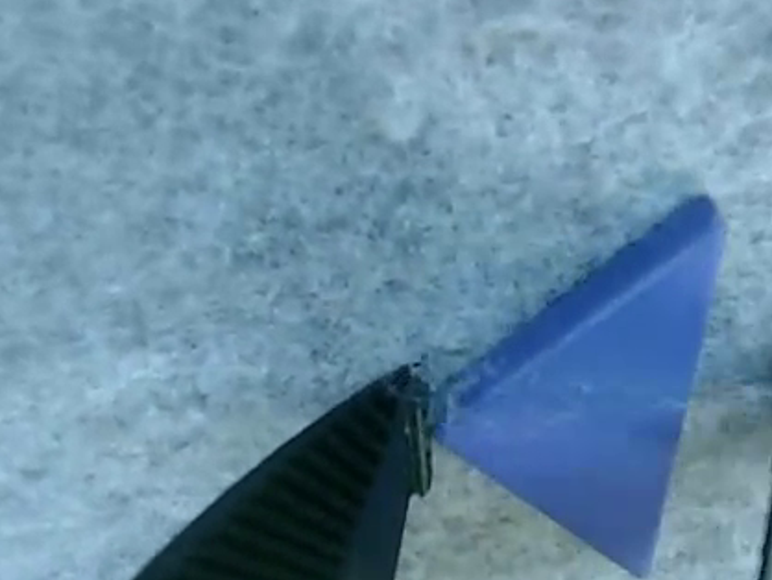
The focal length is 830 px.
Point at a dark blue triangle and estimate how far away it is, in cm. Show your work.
Position in the image: (567, 412)
Edges: (497, 346), (690, 390)
Span in the image = sqrt((690 - 497)^2 + (390 - 346)^2) = 198 px
Real span: about 2.5 cm
Distance from the camera = focal length * real span / span in the image = 830 * 2.5 / 198 = 10.5 cm
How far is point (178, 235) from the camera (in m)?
0.089
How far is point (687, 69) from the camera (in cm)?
8.4
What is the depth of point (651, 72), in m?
0.084
